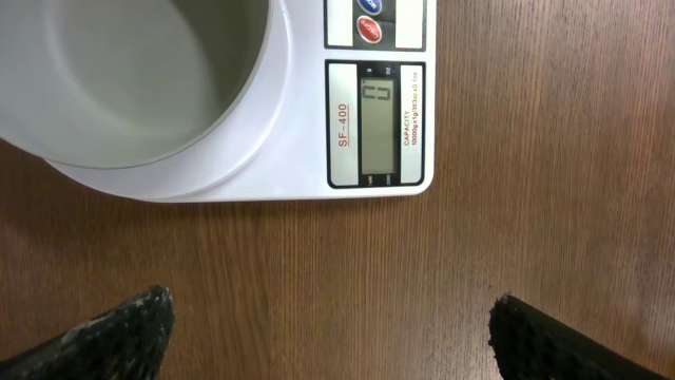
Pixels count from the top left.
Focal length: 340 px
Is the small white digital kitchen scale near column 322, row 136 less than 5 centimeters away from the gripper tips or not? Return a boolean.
false
